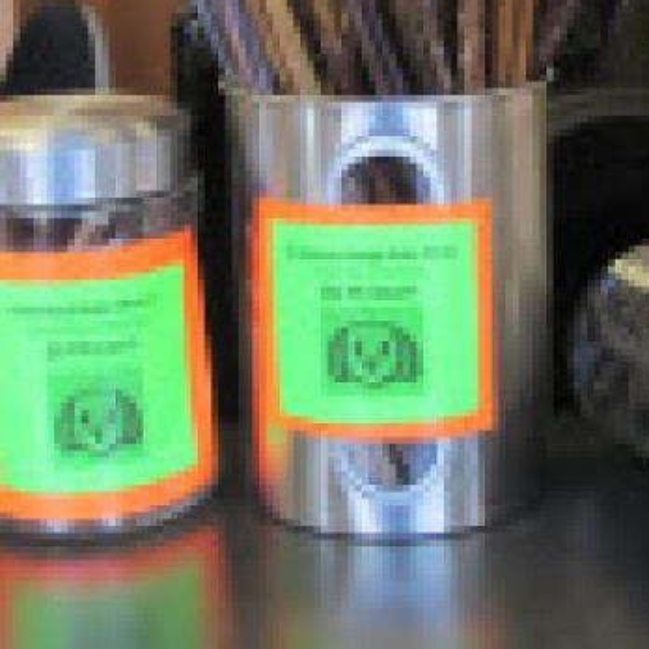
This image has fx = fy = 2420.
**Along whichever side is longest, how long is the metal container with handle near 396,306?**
178 millimetres

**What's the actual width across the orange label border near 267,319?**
115 millimetres

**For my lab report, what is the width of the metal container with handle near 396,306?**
121 millimetres

